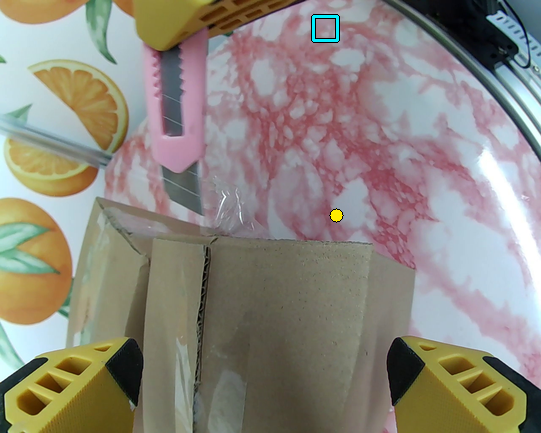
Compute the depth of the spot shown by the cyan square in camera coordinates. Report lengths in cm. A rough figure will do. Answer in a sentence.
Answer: The distance between the lens and the spot shown by the cyan square is 33 cm.
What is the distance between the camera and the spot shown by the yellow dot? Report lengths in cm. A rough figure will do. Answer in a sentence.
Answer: The spot shown by the yellow dot lies at roughly 28 cm from the camera.
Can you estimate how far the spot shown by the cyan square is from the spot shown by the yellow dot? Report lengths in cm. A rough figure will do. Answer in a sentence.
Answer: The straight-line distance between the spot shown by the yellow dot and the spot shown by the cyan square is 28 cm.
